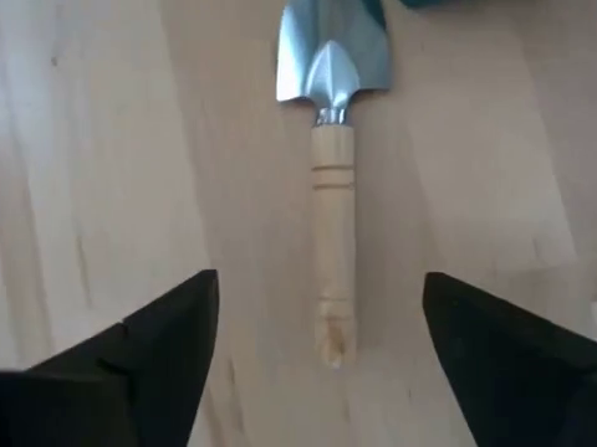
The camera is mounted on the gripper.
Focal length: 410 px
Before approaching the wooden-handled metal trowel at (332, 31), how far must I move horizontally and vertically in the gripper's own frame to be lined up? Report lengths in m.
right 0.008 m; up 0.070 m
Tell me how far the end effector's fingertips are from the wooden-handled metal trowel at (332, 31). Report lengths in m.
0.112 m
